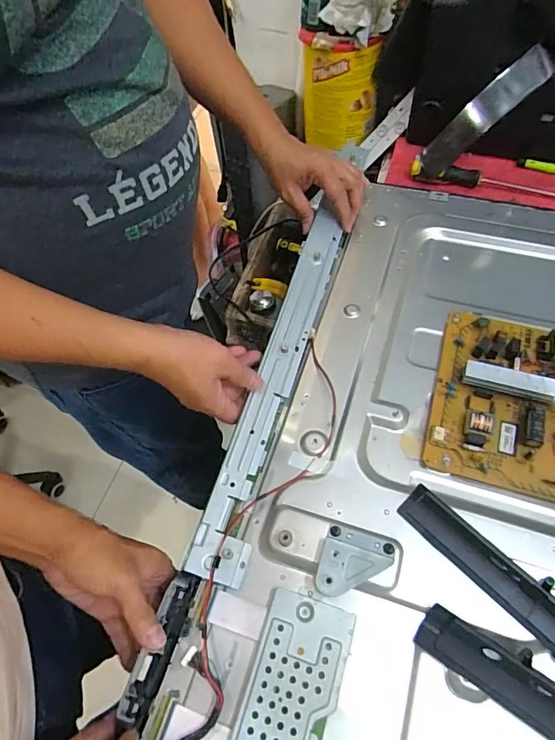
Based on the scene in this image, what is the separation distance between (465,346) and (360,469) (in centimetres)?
18.5

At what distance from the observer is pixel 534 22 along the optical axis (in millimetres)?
547

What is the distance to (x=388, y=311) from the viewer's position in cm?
54.2

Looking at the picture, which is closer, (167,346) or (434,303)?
(167,346)

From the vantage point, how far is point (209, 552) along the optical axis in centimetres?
40.6

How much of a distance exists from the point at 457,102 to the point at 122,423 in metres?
0.649

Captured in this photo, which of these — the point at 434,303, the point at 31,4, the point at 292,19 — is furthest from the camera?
the point at 292,19

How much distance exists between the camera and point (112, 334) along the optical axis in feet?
1.296

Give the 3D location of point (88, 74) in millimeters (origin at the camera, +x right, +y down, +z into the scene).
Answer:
(-148, -232, 364)

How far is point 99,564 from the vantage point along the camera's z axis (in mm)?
362

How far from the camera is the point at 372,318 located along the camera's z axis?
539 millimetres

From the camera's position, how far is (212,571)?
39.8cm

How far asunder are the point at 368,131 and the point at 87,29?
528 mm

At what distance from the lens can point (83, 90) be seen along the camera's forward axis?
14.41 inches

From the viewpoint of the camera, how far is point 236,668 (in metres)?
0.370

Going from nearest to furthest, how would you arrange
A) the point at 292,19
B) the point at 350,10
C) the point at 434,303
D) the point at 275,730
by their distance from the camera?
the point at 275,730 → the point at 434,303 → the point at 350,10 → the point at 292,19

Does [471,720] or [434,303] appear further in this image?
[434,303]

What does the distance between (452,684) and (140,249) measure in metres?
0.474

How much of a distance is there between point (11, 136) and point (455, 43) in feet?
1.837

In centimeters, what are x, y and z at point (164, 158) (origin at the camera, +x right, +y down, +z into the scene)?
(-10.7, -20.1, 43.9)

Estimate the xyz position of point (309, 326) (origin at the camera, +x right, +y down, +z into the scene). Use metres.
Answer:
(0.036, -0.049, 0.526)

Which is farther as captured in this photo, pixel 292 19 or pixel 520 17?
pixel 292 19

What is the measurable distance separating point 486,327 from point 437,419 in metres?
0.126
